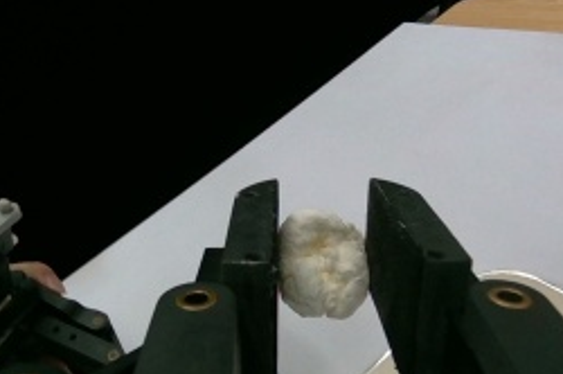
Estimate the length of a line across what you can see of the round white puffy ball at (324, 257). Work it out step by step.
True span ≈ 2.0 cm
Edge pixels: (324, 212), (324, 316)
Span in the image = 316 - 212 = 104 px
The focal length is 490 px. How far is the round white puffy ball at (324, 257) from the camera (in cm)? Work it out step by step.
Distance from the camera = focal length · true span / span in the image = 490 · 2.0 / 104 = 9.4 cm
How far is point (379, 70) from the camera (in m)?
0.526
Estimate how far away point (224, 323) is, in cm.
6.4
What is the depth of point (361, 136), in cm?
44.0
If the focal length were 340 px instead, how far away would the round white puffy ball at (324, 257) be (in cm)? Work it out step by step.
Distance from the camera = focal length · true span / span in the image = 340 · 2.0 / 104 = 6.5 cm
